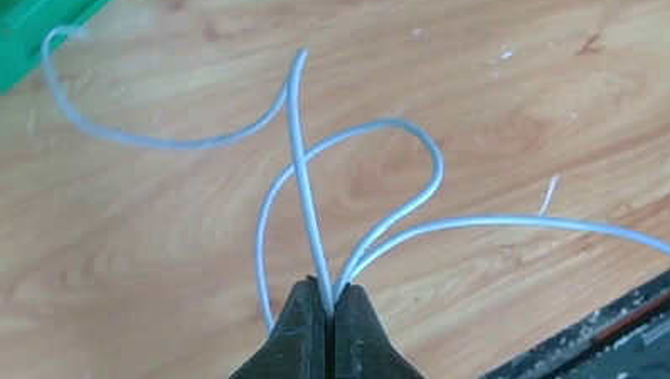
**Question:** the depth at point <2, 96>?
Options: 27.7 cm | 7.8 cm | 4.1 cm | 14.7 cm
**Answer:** 27.7 cm

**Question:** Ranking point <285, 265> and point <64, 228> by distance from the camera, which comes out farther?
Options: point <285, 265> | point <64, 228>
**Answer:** point <285, 265>

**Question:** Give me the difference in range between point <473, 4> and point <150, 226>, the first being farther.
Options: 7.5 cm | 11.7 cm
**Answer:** 7.5 cm

